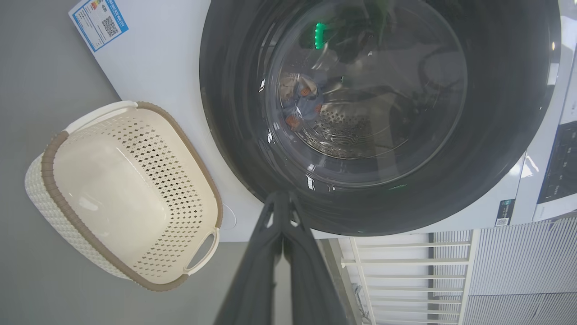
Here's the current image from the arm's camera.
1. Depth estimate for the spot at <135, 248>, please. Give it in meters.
Depth: 0.431m.
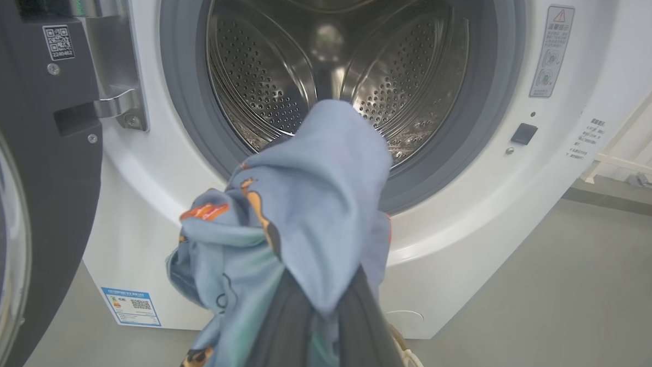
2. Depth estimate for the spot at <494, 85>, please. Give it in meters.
Depth: 0.246m.
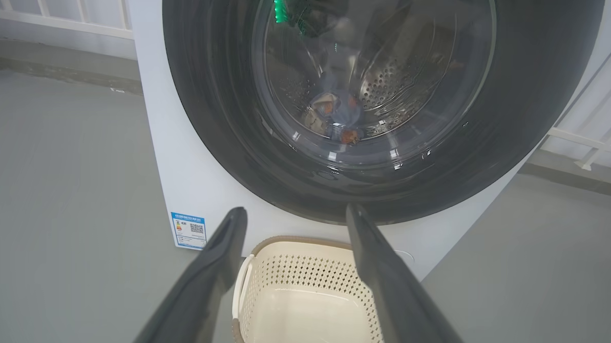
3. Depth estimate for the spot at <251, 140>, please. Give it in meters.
Depth: 0.354m.
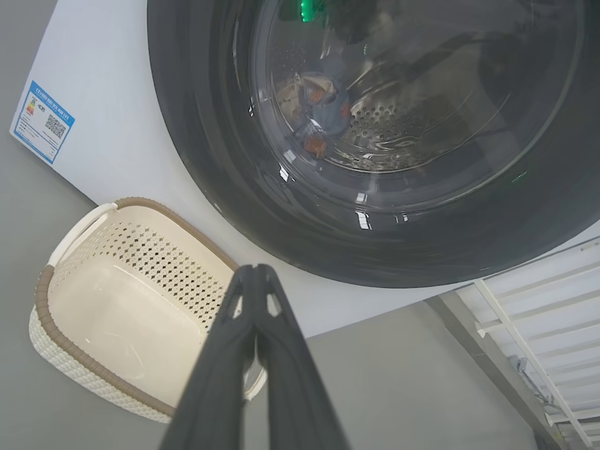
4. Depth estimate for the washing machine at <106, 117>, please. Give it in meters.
Depth: 0.382m.
